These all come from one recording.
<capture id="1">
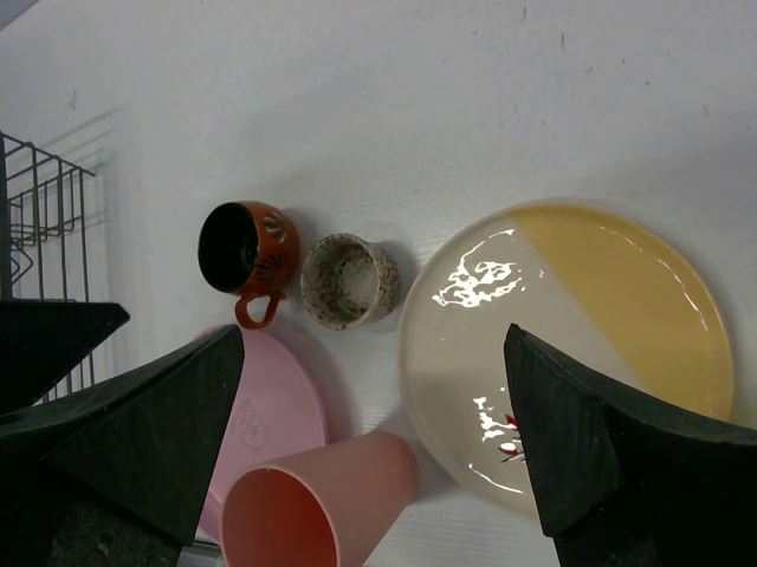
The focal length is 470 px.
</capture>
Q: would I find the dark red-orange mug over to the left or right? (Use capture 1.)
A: left
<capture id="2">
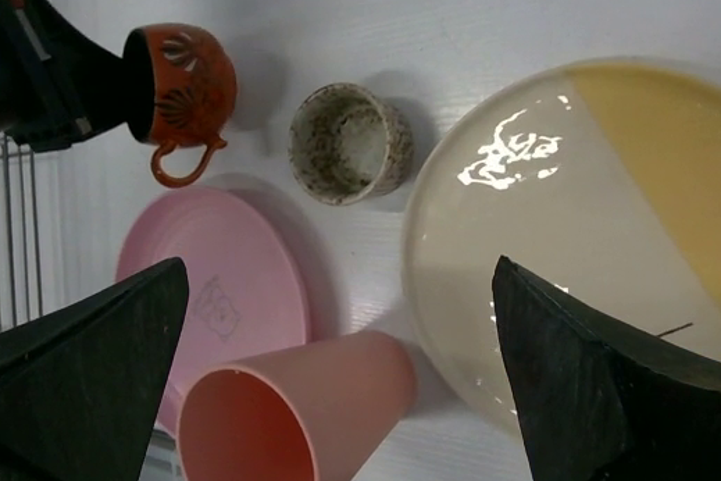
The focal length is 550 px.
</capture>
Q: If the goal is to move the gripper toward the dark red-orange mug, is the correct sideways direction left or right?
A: left
